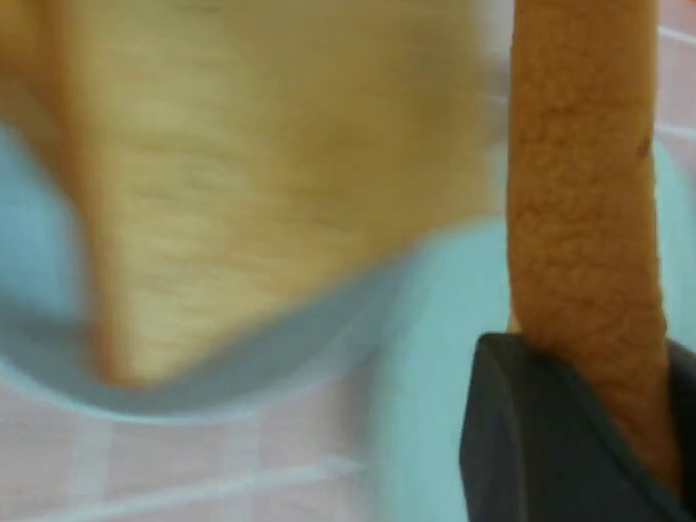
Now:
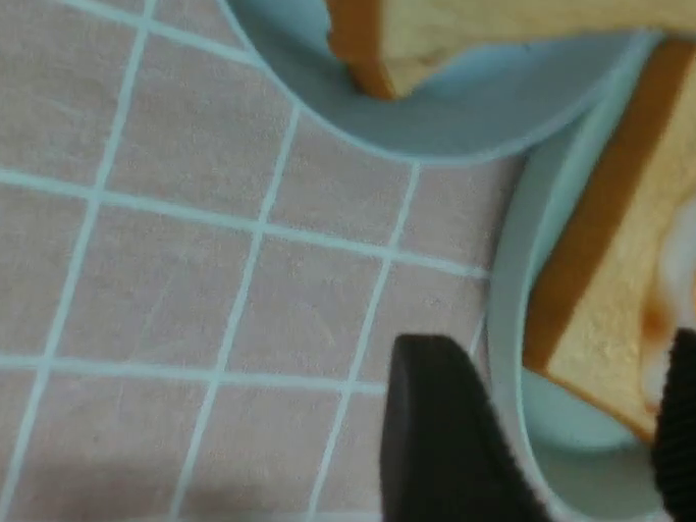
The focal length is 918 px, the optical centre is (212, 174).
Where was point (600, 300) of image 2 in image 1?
hidden
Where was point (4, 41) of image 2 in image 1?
out of view
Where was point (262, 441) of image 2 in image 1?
out of view
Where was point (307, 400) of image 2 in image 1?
out of view
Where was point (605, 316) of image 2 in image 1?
hidden
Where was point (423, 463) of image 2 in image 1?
on the gripper
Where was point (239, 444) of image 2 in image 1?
out of view
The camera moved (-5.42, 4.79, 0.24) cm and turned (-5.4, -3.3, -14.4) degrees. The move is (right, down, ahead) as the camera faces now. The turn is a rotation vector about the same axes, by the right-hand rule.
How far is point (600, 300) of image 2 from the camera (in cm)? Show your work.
In image 1: hidden, so can't triangulate
Depth: about 31.7 cm
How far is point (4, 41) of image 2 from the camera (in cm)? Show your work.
In image 1: out of view, so can't triangulate
Depth: about 22.3 cm
